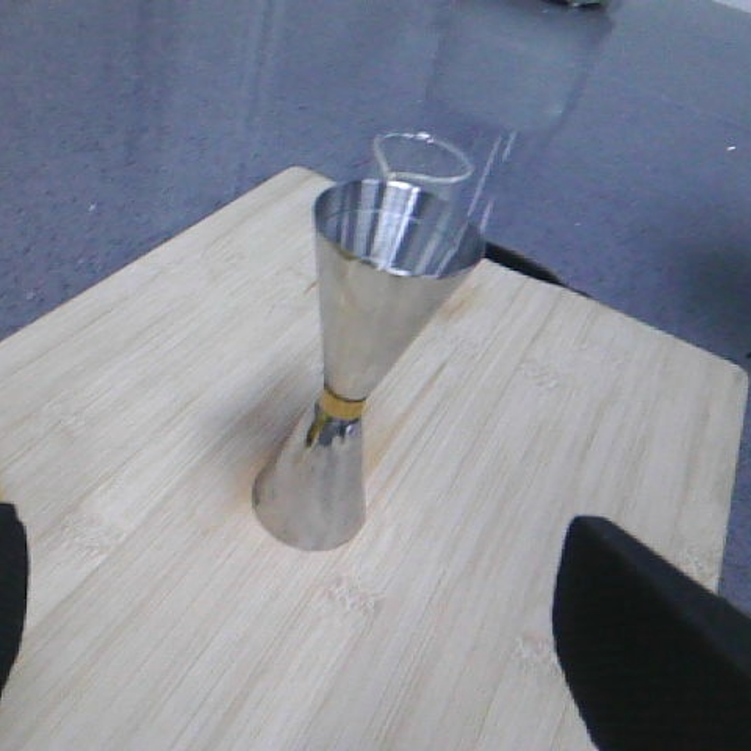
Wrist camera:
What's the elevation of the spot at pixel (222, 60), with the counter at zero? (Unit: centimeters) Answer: Measured up from the counter, the spot at pixel (222, 60) is at 0.0cm.
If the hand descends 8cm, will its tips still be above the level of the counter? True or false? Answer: True.
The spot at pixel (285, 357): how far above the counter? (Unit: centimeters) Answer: Measured up from the counter, the spot at pixel (285, 357) is at 1.9cm.
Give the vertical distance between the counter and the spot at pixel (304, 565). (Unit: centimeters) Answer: Relative to the counter, the height of the spot at pixel (304, 565) is 2.0cm.
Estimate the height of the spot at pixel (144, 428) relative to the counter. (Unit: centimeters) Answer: Relative to the counter, the height of the spot at pixel (144, 428) is 1.9cm.
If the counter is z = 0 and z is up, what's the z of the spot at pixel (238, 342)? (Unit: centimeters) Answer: Relative to the counter, the height of the spot at pixel (238, 342) is 1.8cm.
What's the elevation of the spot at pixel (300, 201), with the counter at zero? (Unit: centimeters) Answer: The spot at pixel (300, 201) is 1.8cm above the counter.
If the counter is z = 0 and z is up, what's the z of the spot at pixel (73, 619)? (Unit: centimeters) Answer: Relative to the counter, the height of the spot at pixel (73, 619) is 2.0cm.
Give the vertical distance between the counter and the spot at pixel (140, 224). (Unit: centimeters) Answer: The spot at pixel (140, 224) is 0.0cm above the counter.
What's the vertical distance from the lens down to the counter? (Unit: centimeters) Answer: The lens's height over the counter is 23.5cm.
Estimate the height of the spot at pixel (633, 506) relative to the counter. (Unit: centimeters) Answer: Measured up from the counter, the spot at pixel (633, 506) is at 1.9cm.
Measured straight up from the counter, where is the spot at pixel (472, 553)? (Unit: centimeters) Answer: The spot at pixel (472, 553) is 1.9cm above the counter.
